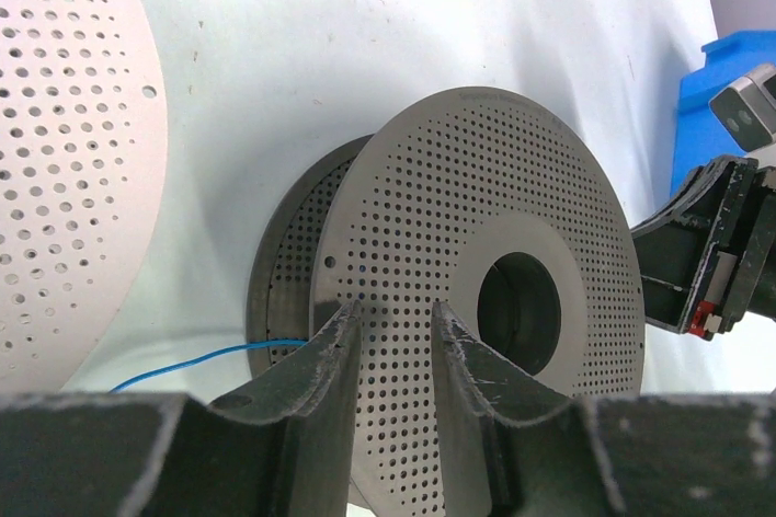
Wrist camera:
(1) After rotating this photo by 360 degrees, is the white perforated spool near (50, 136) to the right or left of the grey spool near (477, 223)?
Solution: left
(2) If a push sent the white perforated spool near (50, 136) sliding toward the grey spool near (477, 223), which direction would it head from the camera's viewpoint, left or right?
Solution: right
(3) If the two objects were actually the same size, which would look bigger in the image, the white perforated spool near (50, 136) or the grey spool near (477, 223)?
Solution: the white perforated spool
